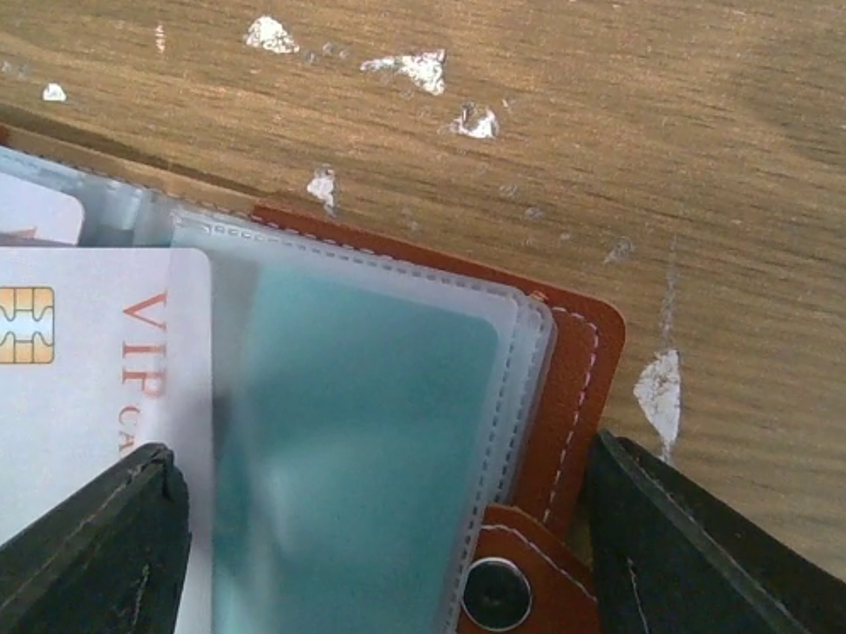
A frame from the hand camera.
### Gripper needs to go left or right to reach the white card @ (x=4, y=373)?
Hmm, left.

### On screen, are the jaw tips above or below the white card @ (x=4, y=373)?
In the 2D image, the jaw tips are below the white card @ (x=4, y=373).

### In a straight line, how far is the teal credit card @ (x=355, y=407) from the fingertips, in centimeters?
Approximately 1.2cm.

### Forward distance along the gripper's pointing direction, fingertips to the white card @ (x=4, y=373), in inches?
Still 0.3in.

